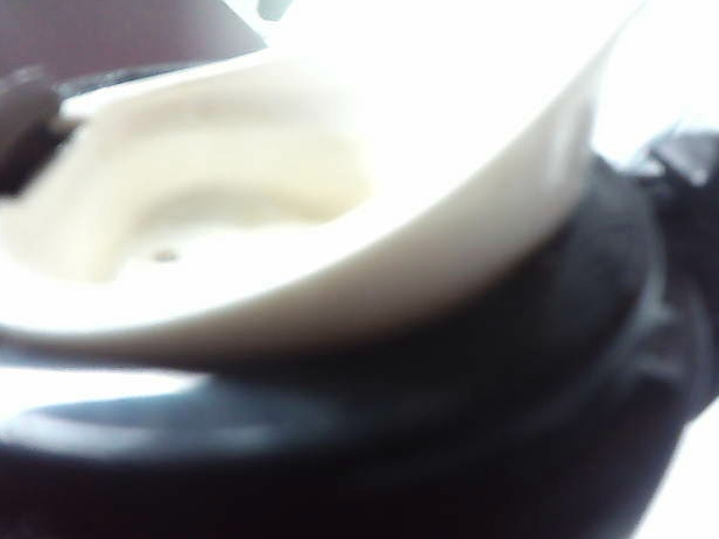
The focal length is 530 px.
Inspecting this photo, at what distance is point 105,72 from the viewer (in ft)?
1.468

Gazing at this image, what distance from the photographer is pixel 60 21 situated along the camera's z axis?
42.9 centimetres

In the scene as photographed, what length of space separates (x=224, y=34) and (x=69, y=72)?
0.146m

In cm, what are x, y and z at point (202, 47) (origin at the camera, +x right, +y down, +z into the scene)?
(-14.5, -20.6, 49.5)

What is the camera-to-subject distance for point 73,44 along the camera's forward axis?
434 mm

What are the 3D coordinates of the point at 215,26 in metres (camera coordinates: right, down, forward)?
(-0.136, -0.229, 0.503)

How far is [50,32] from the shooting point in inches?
16.74

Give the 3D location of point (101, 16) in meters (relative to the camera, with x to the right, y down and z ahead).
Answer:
(-0.215, -0.211, 0.447)

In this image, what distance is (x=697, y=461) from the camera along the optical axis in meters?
0.217

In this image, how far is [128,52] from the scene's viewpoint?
0.459 m

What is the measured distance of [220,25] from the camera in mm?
507

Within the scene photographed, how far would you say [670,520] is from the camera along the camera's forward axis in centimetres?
21.3

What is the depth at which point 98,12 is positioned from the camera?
44.5 centimetres
